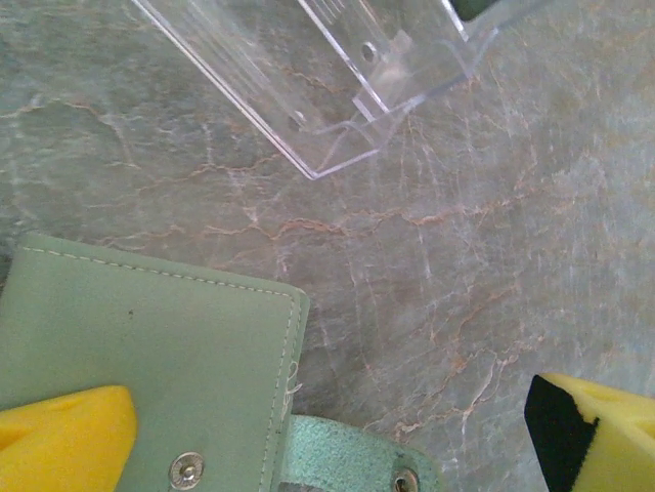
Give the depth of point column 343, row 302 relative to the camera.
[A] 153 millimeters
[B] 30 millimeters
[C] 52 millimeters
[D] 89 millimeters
A
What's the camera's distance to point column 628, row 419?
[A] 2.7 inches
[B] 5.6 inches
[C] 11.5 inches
A
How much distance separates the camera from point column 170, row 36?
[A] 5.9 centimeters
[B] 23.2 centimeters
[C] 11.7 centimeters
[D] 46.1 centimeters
C
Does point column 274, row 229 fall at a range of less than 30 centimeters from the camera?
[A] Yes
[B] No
A
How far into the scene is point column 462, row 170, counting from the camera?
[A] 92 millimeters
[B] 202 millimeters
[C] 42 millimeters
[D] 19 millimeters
B
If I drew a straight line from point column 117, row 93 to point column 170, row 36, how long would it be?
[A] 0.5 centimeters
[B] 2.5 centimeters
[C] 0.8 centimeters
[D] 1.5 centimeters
B
